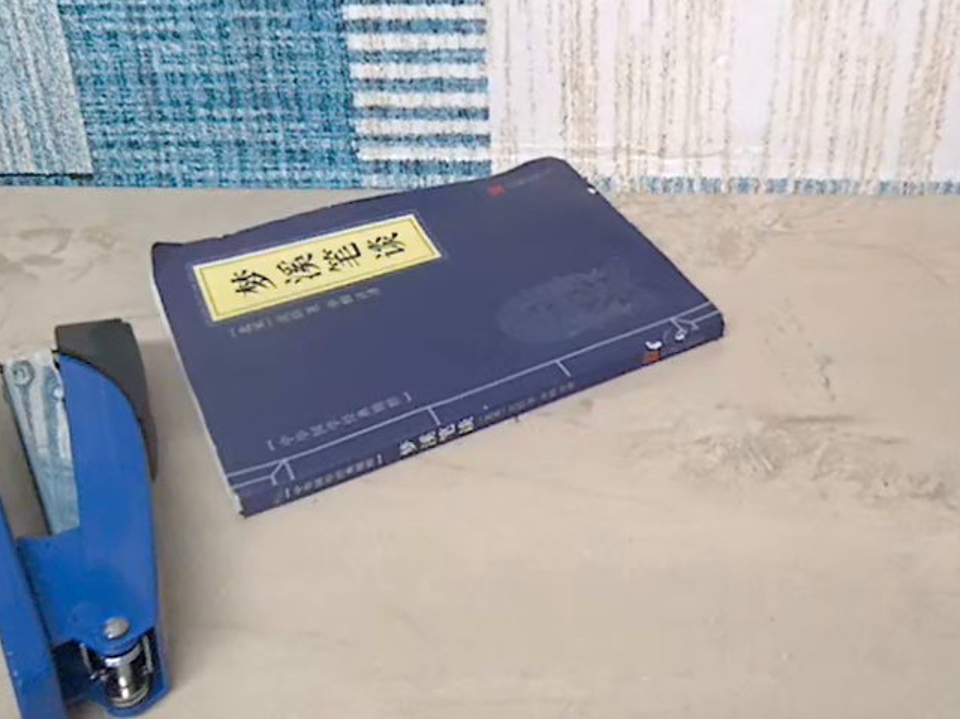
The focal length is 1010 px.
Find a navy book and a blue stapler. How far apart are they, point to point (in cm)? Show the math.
Navy book: pixel (370, 327), depth ≈ 37.3 cm
Blue stapler: pixel (71, 583), depth ≈ 25.7 cm
Difference across the image ≈ 7.8 cm
Depth difference = 37.3 − 25.7 = 11.6 cm
Straight-line distance = √(difference across the image² + depth difference²) = √(7.8² + 11.6²) = 14.0 cm
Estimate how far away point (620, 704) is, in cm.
25.7
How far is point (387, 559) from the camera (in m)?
0.30
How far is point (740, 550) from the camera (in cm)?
30.0
